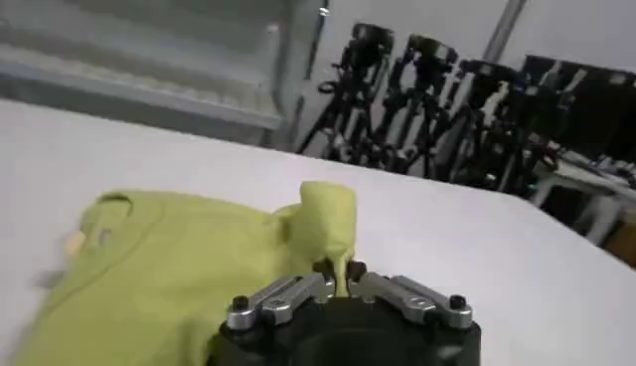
- If you stretched a string from the point at <105, 47> straight to the fabric at pixel <336, 260>, how long would it be?
- Roughly 1281 millimeters.
- How far does the point at <468, 88> lie from the point of view of this shot?
- The depth is 1461 millimeters.
- Which is at less depth: the shirt at pixel <189, 259> or the fabric at pixel <336, 260>?
- Going with the fabric.
